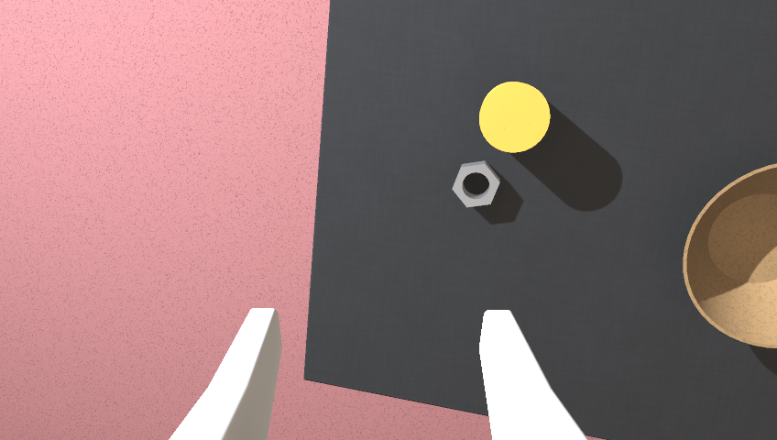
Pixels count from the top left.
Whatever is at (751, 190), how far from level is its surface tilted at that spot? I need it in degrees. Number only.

55

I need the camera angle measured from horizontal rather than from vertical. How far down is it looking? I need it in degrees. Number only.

72

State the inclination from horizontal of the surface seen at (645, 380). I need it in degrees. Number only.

0

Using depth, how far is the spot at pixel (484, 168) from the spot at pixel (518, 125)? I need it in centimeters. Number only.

5.4

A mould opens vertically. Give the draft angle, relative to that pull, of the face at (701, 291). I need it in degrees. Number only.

31

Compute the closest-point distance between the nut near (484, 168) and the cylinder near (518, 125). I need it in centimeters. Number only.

1.8

